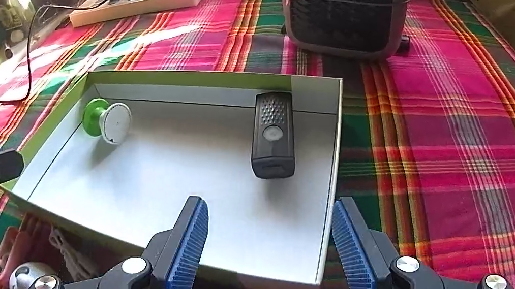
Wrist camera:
Query: Moving the black remote toward the box at [188, 143]: is that a move to the left or to the right in this view?
Result: left
Query: Is the black remote less broad than 0.01 meters?
Result: nope
